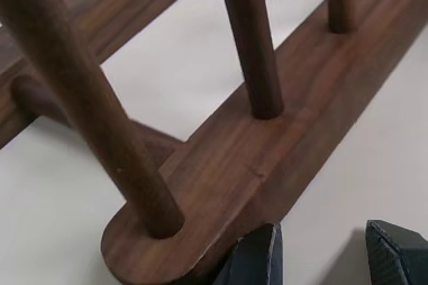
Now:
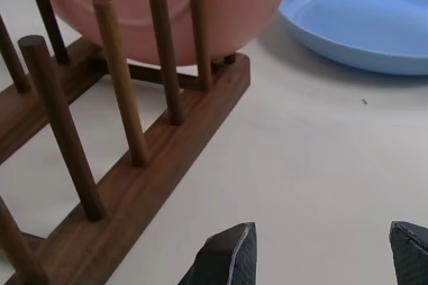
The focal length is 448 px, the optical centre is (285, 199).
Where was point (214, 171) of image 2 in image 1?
out of view
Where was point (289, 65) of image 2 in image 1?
out of view
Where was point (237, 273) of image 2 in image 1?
on the gripper
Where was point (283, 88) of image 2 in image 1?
out of view
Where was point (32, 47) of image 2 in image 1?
out of view
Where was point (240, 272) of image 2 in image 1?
on the gripper
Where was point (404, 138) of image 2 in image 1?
out of view
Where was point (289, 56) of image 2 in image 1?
out of view
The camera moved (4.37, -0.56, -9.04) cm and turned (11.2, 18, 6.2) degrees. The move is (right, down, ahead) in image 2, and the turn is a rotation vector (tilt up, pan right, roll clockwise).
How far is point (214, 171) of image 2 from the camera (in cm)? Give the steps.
Same point in image 1: out of view, so can't triangulate
Depth: about 25.5 cm
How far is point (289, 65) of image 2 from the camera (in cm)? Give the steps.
Same point in image 1: out of view, so can't triangulate
Depth: about 34.5 cm
